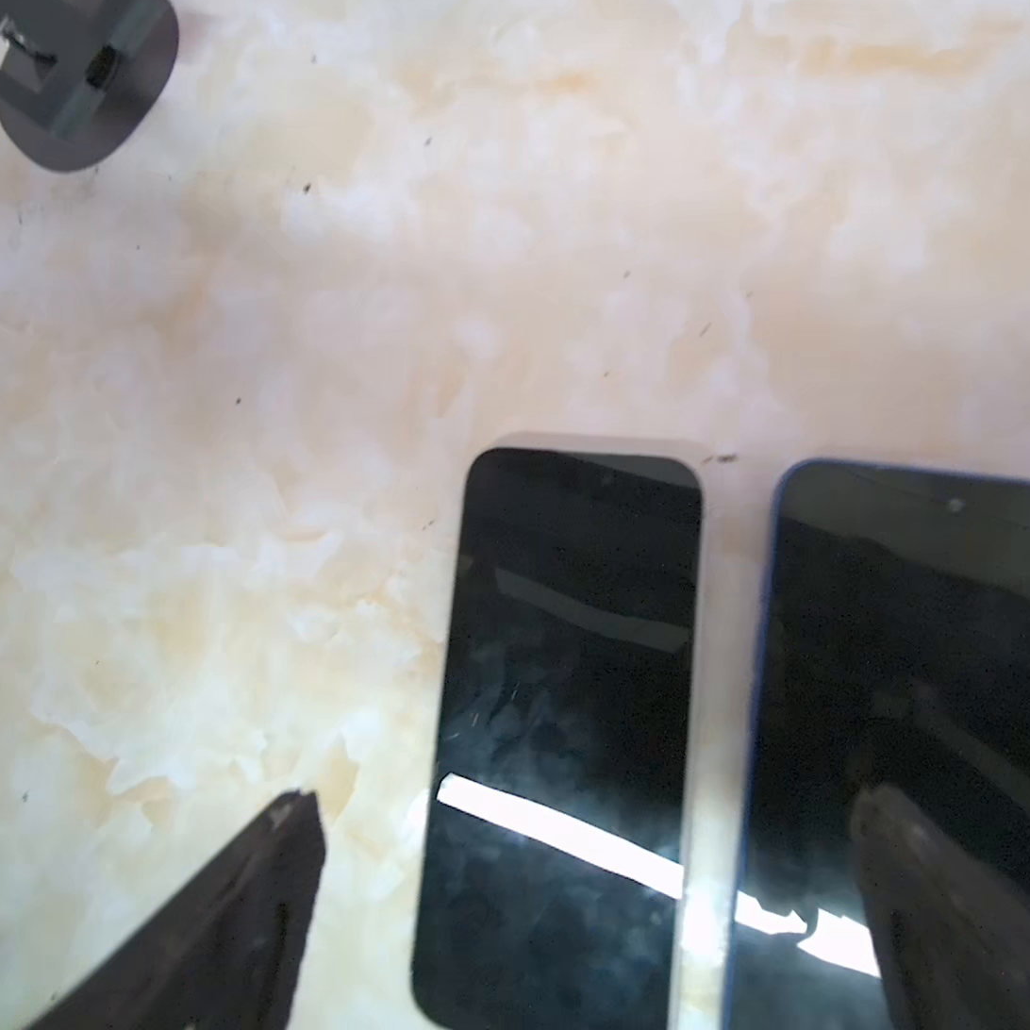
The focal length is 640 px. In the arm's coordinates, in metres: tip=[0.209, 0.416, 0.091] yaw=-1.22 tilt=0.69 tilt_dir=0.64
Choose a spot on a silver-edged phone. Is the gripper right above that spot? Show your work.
Silver-edged phone: at (566, 731)
Where the gripper would land: (643, 724)
Offset right in the picture ≈ -0.021 m
Offset up in the picture ≈ -0.003 m
Picture right, in the arm's axes = (cos(yaw), sin(yaw)) = (cos(-1.22), sin(-1.22)) = (0.344, -0.939)
Picture up, in the arm's axes = (-sin(yaw), cos(yaw)) = (0.939, 0.344)
Move = offset right × picture right + offset up × picture up = -0.021 × (0.344, -0.939) + (-0.003) × (0.939, 0.344) = (-0.010, 0.019) m
New position = tip + move = (0.209, 0.416) + (-0.010, 0.019) = (0.199, 0.435) m
Distance to move = √((-0.010)² + 0.019²) = 0.021 m
Lined up (within 0.02 m)? 0.021 ≥ 0.02, so no
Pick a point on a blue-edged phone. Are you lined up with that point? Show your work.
Blue-edged phone: at (917, 682)
Where the gripper would land: (643, 724)
Offset right in the picture ≈ 0.068 m
Offset up in the picture ≈ 0.012 m
Picture right, in the arm's axes = (cos(yaw), sin(yaw)) = (cos(-1.22), sin(-1.22)) = (0.344, -0.939)
Picture up, in the arm's axes = (-sin(yaw), cos(yaw)) = (0.939, 0.344)
Move = offset right × picture right + offset up × picture up = 0.068 × (0.344, -0.939) + 0.012 × (0.939, 0.344) = (0.035, -0.060) m
New position = tip + move = (0.209, 0.416) + (0.035, -0.060) = (0.244, 0.356) m
Distance to move = √(0.035² + (-0.060)²) = 0.069 m
Lined up (within 0.02 m)? 0.069 ≥ 0.02, so no
